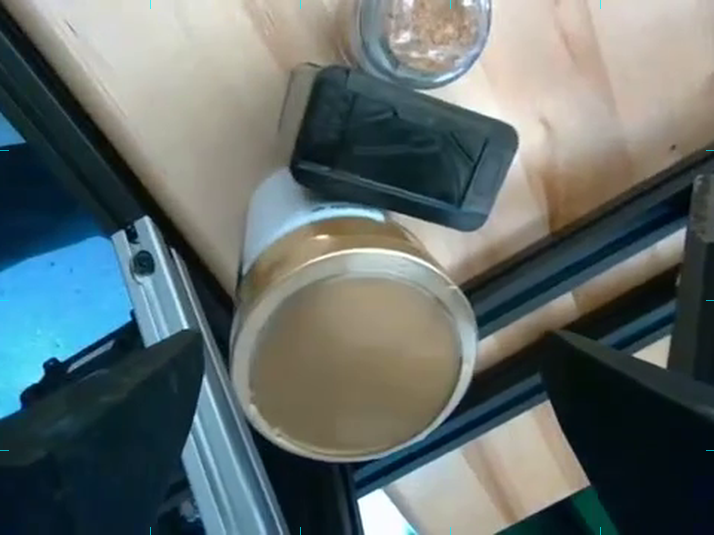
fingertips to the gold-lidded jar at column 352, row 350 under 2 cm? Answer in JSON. {"result": true}
